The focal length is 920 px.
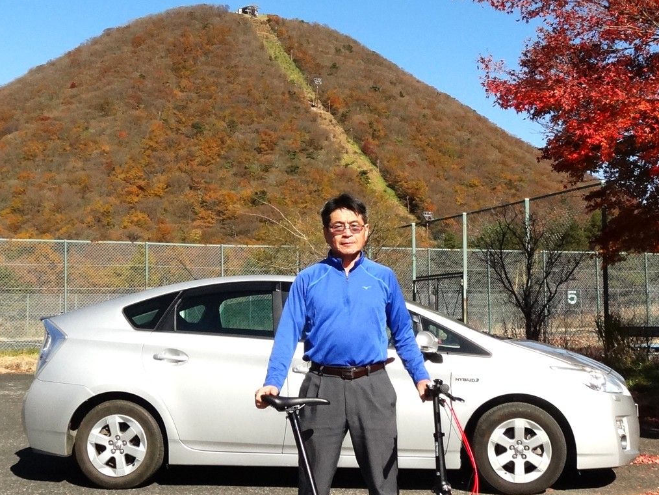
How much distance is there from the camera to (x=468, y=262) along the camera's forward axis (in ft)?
73.8

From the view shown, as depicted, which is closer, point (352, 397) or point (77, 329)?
point (352, 397)

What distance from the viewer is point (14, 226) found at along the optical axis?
1789 inches

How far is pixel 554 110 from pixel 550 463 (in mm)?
4548

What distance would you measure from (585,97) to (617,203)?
11.2 feet

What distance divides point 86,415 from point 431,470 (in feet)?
8.13

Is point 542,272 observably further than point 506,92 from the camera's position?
Yes

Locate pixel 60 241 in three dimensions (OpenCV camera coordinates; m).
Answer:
(-5.80, -0.13, 19.81)

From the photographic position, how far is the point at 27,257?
2320 cm

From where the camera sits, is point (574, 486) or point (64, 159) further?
point (64, 159)

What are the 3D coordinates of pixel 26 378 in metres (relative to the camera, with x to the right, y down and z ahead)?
(-5.16, 2.23, 15.72)

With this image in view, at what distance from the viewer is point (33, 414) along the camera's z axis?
6.57 metres

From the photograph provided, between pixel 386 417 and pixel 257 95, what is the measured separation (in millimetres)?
70693

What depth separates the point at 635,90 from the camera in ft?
28.1

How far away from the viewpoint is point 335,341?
12.6 feet

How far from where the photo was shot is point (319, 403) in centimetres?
375

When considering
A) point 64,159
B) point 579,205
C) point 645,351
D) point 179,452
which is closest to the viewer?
point 179,452

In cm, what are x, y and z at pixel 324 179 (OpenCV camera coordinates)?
(-30, -426, 5690)

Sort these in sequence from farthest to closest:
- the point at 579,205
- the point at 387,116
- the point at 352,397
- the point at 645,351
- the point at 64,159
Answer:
the point at 387,116 → the point at 64,159 → the point at 579,205 → the point at 645,351 → the point at 352,397

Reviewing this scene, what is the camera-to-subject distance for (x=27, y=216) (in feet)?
154

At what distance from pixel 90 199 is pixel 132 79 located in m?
24.8

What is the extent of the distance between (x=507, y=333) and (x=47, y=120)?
48.7m

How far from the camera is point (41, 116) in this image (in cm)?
6304
